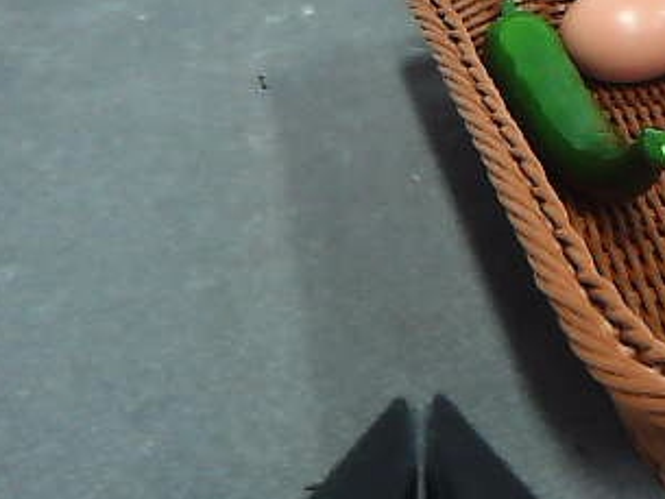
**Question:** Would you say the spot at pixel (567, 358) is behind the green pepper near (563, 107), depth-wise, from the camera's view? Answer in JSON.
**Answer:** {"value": false}

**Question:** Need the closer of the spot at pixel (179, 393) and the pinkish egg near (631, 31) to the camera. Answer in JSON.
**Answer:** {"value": "spot at pixel (179, 393)"}

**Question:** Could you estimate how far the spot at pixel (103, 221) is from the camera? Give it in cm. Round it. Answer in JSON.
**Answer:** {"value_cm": 39}

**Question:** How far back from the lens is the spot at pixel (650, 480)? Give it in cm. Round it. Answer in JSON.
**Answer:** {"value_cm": 26}

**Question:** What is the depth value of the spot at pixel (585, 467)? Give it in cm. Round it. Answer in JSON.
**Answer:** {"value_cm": 27}

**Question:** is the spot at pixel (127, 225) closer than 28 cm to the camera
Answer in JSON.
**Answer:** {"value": false}

